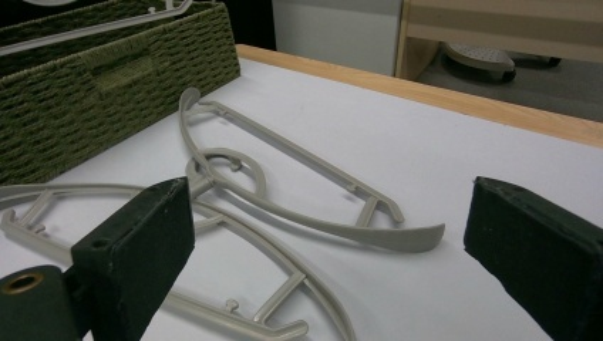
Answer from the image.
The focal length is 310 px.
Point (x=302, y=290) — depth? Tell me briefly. 24.5cm, roughly.
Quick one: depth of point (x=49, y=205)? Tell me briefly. 34.5cm, roughly.
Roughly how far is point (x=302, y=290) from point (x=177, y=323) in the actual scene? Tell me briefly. About 9.8cm, straight-line.
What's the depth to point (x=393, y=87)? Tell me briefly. 50.9cm, roughly.
